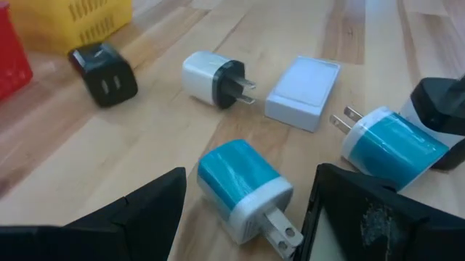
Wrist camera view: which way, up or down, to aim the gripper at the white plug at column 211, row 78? up
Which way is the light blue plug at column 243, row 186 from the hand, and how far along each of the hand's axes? left 0.6 cm, then down 0.0 cm, then back 1.0 cm
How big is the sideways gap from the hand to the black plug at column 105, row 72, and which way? left 9.9 cm
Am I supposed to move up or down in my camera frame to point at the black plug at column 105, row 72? up
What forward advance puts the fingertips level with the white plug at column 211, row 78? 6.3 cm
